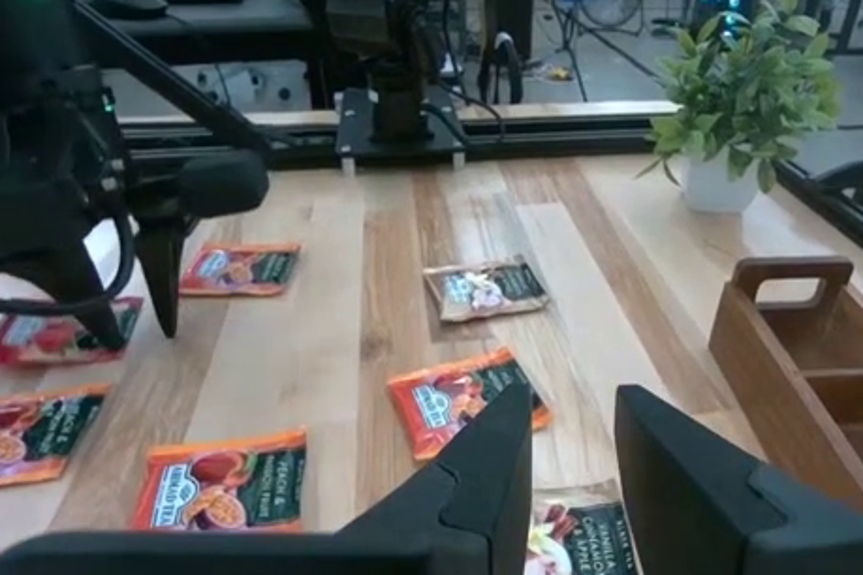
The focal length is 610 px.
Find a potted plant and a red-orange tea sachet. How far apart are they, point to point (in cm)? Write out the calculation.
Potted plant: at (749, 81), depth ≈ 45.5 cm
Red-orange tea sachet: at (0, 440), depth ≈ 30.3 cm
Offset in the image plane ≈ 49.2 cm
Depth offset = 45.5 − 30.3 = 15.2 cm
Straight-line distance = √(offset in the image plane² + depth offset²) = √(49.2² + 15.2²) = 51.5 cm
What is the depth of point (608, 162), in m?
0.634
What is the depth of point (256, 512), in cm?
27.4
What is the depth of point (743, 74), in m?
0.464
